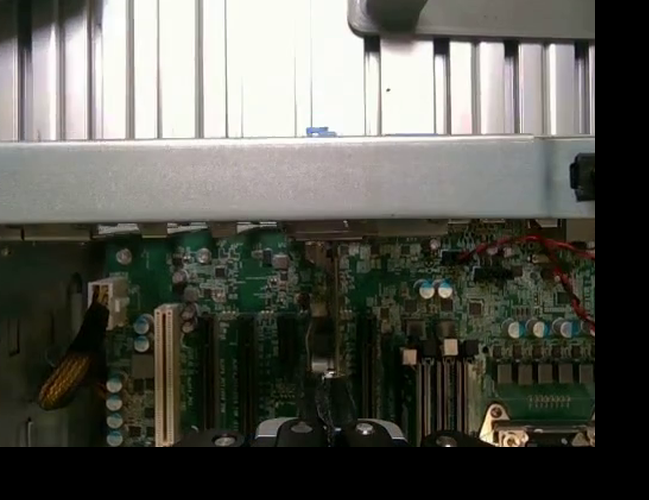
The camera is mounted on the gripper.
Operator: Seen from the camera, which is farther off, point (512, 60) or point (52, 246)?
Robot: Point (512, 60)
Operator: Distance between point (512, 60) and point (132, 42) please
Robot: Approx. 0.217 m
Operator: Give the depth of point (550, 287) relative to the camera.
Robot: Approx. 0.246 m
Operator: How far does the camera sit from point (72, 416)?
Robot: Approx. 0.220 m
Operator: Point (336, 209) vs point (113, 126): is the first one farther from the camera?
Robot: No
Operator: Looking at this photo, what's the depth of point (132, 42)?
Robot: Approx. 0.259 m
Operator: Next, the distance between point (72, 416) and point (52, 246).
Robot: Approx. 0.083 m
